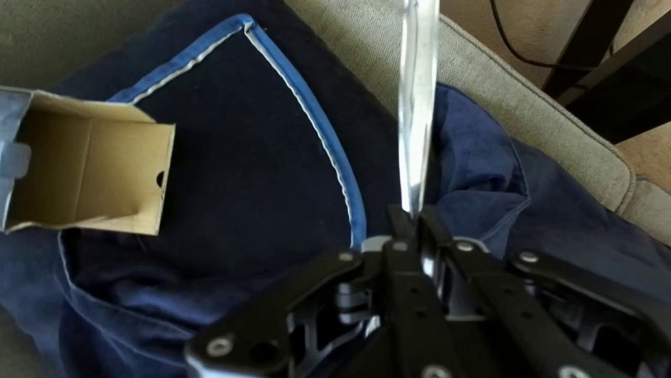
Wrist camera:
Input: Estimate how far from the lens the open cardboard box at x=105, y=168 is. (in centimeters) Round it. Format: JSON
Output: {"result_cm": 29}
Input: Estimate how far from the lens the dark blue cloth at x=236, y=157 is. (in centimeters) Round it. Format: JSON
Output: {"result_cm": 32}
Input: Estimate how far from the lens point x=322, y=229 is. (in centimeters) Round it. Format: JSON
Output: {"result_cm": 32}
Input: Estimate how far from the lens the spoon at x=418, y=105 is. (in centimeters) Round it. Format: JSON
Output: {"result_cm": 16}
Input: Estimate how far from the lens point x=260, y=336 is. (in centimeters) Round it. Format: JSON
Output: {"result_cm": 9}
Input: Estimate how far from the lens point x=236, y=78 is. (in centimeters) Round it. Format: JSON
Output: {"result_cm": 35}
